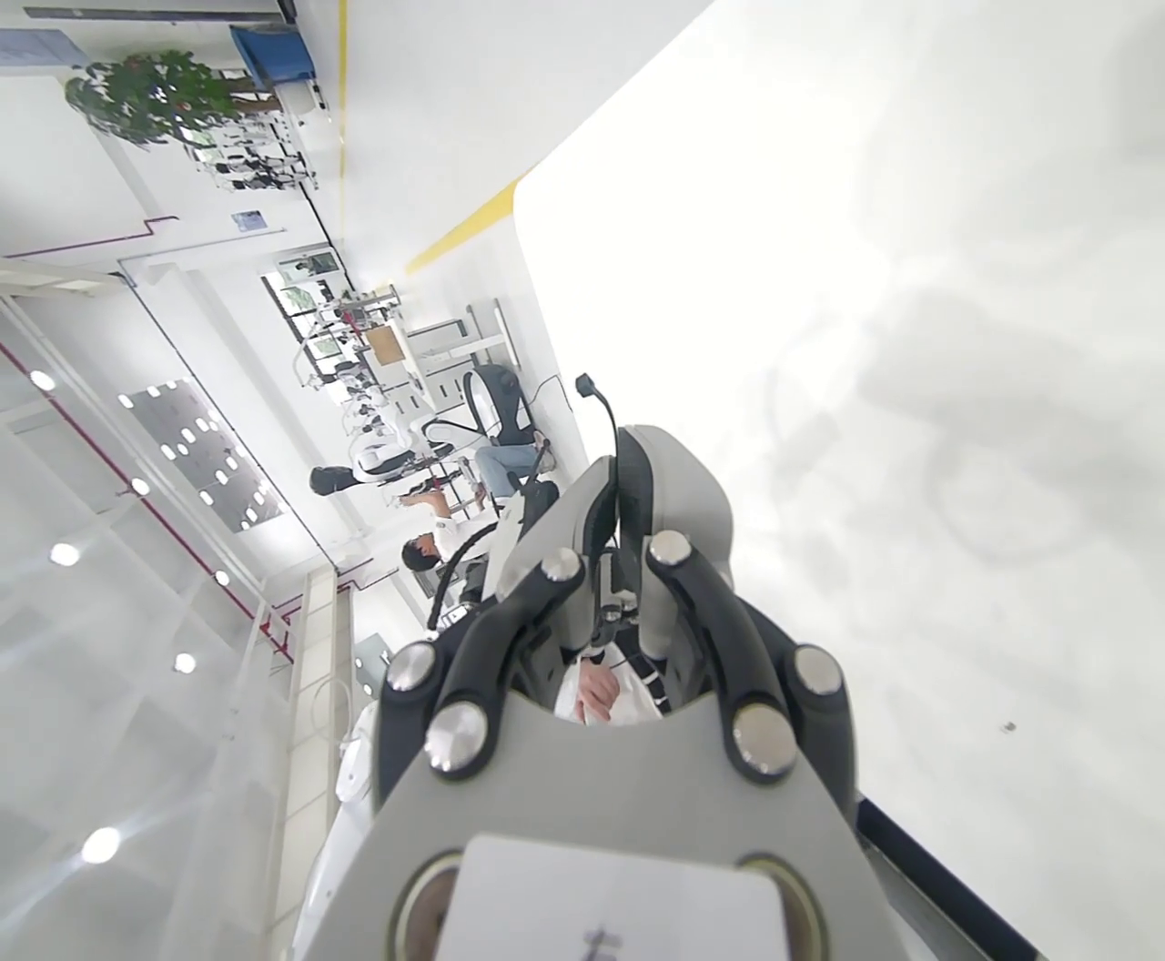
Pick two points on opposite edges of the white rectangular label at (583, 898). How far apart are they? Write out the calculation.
Actual size ≈ 3.5 cm
Edge pixels: (453, 898), (778, 898)
Size in pixels = 778 - 453 = 325 px
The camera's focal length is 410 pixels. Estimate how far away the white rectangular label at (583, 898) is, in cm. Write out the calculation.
Distance from the camera = focal length * actual size / size in pixels = 410 * 3.5 / 325 = 4.4 cm
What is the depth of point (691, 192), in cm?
24.7
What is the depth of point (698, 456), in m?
0.35
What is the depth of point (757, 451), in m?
0.29
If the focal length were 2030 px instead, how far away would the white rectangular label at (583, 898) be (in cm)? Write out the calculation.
Distance from the camera = focal length * actual size / size in pixels = 2030 * 3.5 / 325 = 21.9 cm
